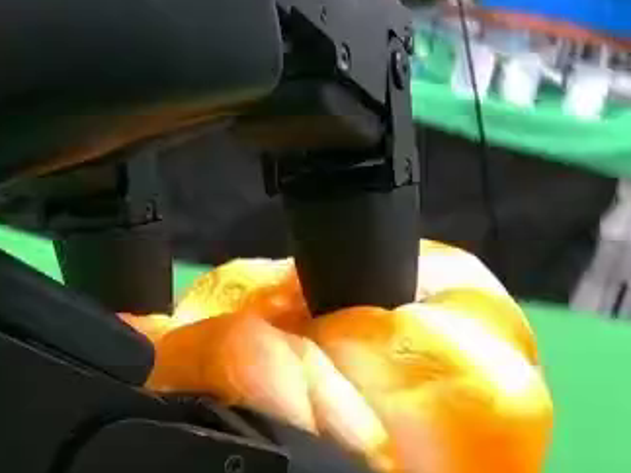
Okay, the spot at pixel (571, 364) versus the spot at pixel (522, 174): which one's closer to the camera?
the spot at pixel (571, 364)
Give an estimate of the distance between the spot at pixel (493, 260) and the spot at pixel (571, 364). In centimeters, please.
~53.4 cm
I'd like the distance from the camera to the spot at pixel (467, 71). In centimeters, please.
~95.9 cm
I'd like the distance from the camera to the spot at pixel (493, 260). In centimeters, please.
~99.5 cm
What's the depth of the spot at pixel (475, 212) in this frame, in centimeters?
~98.1 cm
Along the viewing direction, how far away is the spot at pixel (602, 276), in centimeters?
~102.2 cm
